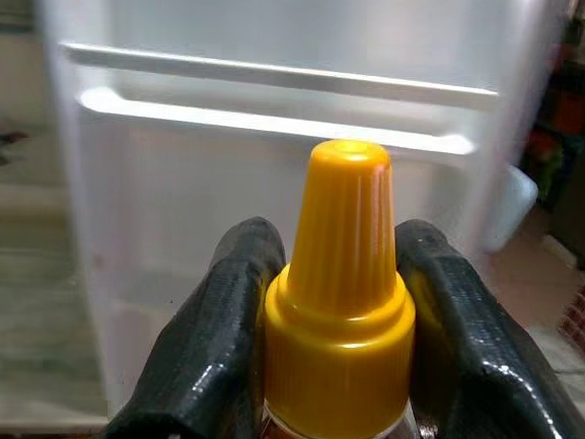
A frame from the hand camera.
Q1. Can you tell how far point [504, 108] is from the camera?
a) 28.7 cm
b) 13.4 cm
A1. a) 28.7 cm

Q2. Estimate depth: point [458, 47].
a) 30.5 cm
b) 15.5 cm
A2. a) 30.5 cm

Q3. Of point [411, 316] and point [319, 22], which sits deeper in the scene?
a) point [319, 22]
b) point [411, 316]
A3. a) point [319, 22]

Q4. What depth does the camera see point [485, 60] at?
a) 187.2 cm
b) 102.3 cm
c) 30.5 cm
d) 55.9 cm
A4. c) 30.5 cm

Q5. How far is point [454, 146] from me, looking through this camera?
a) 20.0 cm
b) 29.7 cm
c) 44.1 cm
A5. b) 29.7 cm

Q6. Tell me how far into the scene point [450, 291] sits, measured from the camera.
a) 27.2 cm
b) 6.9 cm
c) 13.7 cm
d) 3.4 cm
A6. b) 6.9 cm

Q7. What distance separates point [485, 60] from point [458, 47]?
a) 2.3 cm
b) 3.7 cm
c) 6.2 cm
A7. a) 2.3 cm

